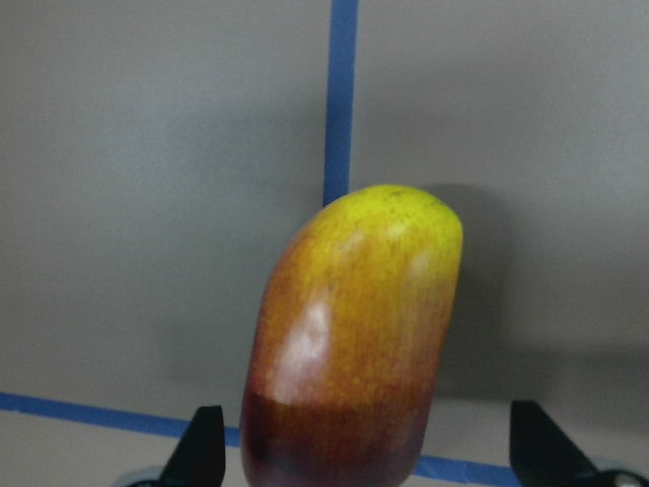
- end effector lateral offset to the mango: 0.004 m to the left
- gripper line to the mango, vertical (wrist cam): 0.032 m up
